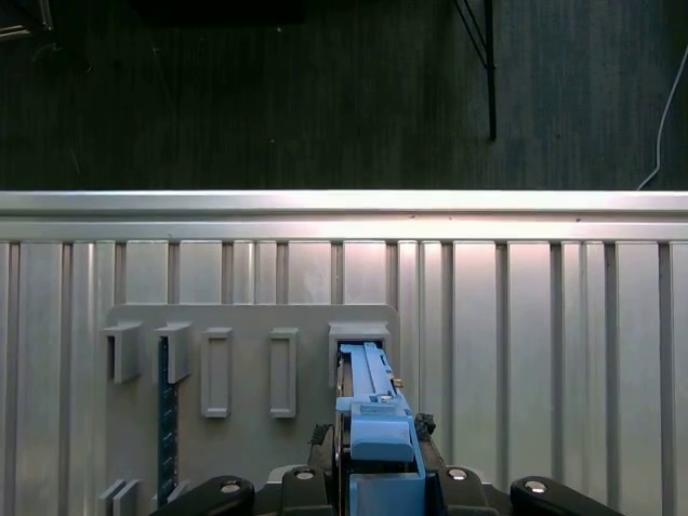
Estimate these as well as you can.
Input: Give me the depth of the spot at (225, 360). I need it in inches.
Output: 12 in.
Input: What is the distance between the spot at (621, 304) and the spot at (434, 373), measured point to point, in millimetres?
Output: 145 mm.
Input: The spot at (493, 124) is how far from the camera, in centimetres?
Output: 114 cm.
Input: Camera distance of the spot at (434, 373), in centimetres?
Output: 30 cm.
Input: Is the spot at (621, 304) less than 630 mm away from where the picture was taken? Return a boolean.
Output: True
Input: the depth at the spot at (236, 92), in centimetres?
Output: 114 cm.
